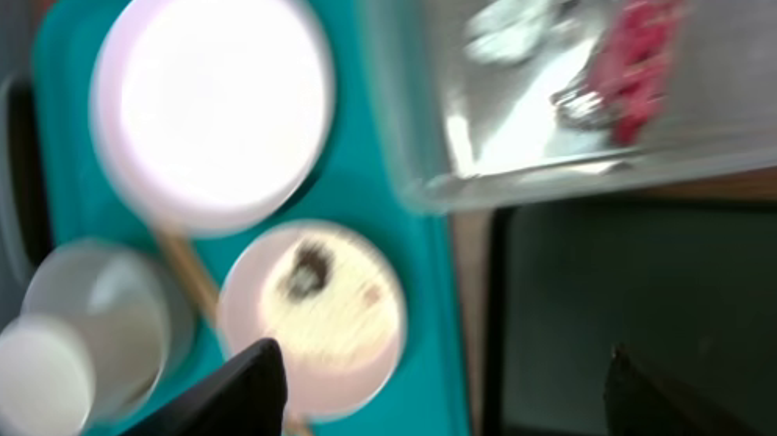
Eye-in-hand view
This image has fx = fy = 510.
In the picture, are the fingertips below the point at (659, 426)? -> No.
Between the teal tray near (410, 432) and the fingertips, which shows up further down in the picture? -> The teal tray near (410, 432).
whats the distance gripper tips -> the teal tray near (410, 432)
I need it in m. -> Approximately 0.293 metres.
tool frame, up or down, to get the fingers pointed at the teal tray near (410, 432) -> Down.
